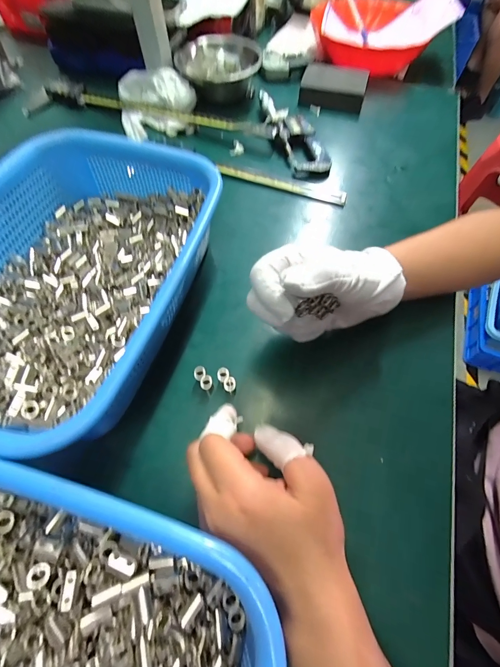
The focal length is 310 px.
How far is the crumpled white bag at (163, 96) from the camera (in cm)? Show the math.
Edges: (119, 97), (196, 97)
Real size ≈ 11.3 cm
Size in the image = 196 - 119 = 77 px
Distance from the camera = focal length · real size / size in the image = 310 · 11.3 / 77 = 45.5 cm
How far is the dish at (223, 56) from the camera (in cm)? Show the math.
Edges: (174, 59), (262, 59)
Real size ≈ 13.2 cm
Size in the image = 262 - 174 = 88 px
Distance from the camera = focal length · real size / size in the image = 310 · 13.2 / 88 = 46.5 cm
